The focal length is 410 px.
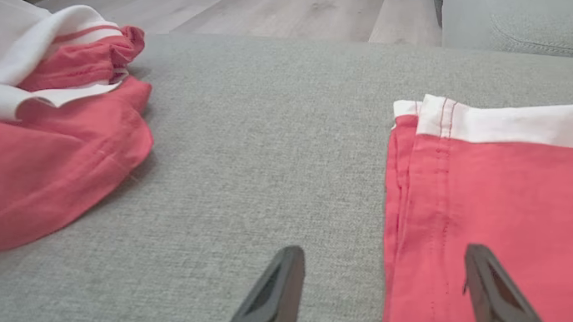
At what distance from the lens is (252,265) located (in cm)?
15.9

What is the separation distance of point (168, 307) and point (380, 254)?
79mm

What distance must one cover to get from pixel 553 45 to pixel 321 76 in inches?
15.18

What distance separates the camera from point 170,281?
0.524 ft

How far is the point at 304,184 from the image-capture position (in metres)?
0.195

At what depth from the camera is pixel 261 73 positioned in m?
0.316

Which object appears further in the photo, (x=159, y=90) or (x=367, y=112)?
(x=159, y=90)

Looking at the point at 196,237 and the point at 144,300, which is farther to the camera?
the point at 196,237

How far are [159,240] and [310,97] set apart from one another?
0.135m

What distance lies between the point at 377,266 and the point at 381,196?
0.041 m

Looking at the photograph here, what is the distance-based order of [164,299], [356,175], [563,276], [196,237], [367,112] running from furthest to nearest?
[367,112] → [356,175] → [196,237] → [164,299] → [563,276]

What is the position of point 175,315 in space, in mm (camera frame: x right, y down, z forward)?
(-38, 54, 147)

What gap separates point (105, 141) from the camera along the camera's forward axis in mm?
203

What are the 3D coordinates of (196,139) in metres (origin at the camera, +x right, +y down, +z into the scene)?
(-0.046, -0.011, 0.239)

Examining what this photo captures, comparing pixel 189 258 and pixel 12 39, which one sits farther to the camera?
pixel 12 39

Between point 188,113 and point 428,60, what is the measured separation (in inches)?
7.24

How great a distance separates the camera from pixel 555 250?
13.6cm

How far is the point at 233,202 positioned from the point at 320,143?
59 millimetres

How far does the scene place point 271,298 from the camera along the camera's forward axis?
8.3 cm

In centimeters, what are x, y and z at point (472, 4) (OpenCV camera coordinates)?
(34.9, -30.0, 76.3)

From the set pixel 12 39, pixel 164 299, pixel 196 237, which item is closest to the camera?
pixel 164 299

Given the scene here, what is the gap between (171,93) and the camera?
29.7cm

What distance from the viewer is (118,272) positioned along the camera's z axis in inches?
6.58
